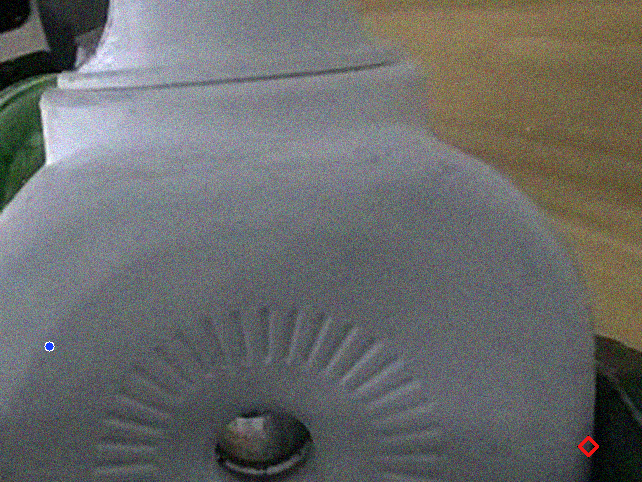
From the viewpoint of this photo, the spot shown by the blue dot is 70 millimeters away.
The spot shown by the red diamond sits 82 millimeters from the camera.
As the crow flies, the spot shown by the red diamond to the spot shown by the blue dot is 47 millimeters.
